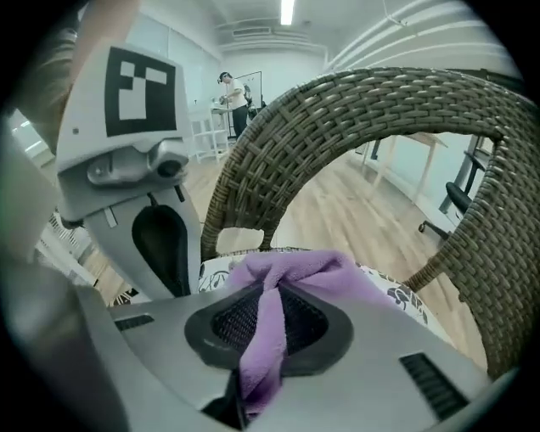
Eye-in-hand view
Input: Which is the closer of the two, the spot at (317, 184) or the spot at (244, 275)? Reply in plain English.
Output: Looks like the spot at (244, 275).
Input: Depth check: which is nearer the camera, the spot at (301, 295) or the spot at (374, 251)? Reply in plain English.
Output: Going with the spot at (301, 295).
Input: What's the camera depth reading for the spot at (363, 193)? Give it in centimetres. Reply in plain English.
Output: 109.7 centimeters from the camera.
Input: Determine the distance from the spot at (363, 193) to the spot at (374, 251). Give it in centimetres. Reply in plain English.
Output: Best guess: 76.2 centimeters.
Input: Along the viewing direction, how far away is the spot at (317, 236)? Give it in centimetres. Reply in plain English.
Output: Approximately 68.6 centimeters.
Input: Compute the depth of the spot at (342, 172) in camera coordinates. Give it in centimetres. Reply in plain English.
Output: The spot at (342, 172) sits about 151.7 centimeters away.
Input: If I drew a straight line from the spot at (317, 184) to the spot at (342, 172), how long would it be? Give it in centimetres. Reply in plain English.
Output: approx 62.8 centimeters
